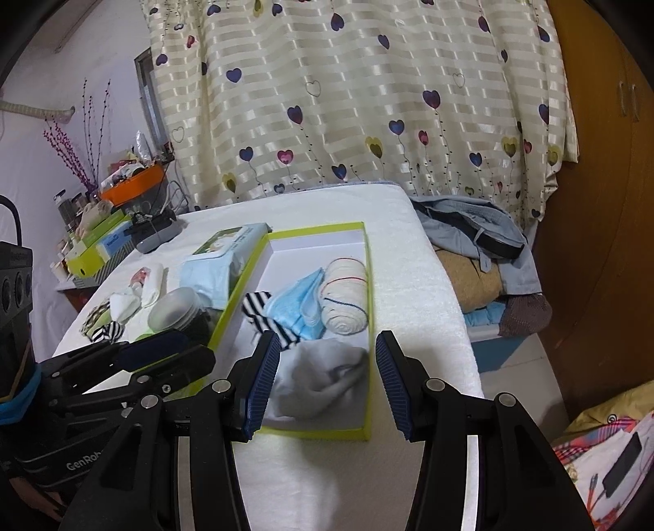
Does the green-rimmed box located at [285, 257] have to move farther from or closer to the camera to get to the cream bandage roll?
closer
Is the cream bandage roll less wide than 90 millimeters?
Yep
